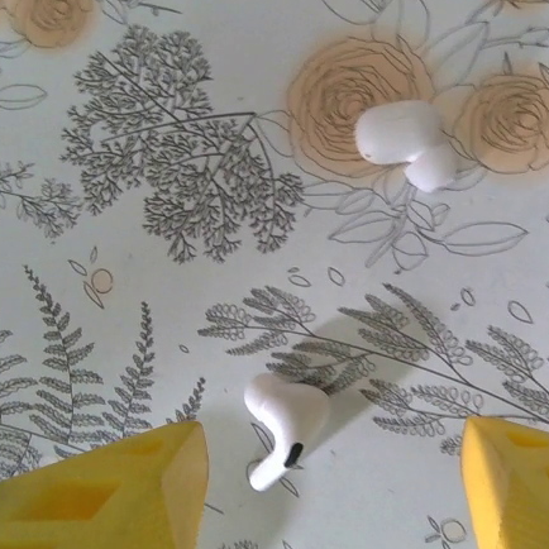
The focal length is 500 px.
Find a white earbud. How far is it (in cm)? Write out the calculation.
Position in the image: (396, 133)
Edge pixels: (363, 112), (458, 165)
Apparent span = sqrt((458 - 363)^2 + (165 - 112)^2) = 109 px
True span: about 2.7 cm
Distance = focal length * true span / apparent span = 500 * 2.7 / 109 = 12.4 cm
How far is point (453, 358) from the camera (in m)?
0.127
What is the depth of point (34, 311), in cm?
15.4
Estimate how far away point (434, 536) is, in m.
0.125
